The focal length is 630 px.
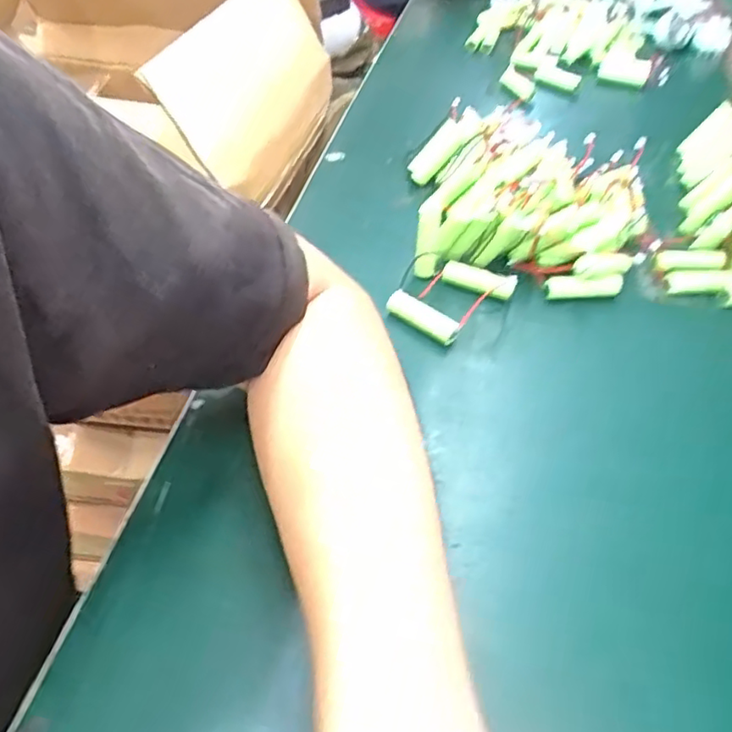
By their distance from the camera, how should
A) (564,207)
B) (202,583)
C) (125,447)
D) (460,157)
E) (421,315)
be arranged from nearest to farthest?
(202,583) < (421,315) < (564,207) < (460,157) < (125,447)

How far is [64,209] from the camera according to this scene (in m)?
0.20

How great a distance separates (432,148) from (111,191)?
0.36m

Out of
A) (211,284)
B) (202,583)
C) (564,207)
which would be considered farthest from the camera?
(564,207)

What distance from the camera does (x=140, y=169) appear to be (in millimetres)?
229

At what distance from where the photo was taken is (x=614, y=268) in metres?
0.44

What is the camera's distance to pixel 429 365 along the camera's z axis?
1.308ft

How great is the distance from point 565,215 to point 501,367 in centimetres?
13.9

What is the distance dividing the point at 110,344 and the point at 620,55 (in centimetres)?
73.7

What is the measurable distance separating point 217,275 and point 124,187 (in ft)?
0.17

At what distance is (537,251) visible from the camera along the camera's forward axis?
44.5 cm

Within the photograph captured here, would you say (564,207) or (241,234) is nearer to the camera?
(241,234)

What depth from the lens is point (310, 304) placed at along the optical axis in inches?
11.88

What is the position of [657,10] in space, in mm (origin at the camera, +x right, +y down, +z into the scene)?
(398, -485, 859)

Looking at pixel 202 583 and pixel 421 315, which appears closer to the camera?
pixel 202 583

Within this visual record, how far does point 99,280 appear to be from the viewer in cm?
21.8

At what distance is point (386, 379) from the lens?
0.987 ft

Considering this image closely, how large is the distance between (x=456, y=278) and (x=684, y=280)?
162mm

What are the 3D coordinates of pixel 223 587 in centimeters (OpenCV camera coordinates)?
(-6.6, 10.2, 29.0)

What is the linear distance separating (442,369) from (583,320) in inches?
4.48

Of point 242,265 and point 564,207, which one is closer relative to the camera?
point 242,265

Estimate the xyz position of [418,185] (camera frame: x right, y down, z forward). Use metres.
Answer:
(0.044, -0.151, 0.526)

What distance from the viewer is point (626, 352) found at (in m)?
0.42
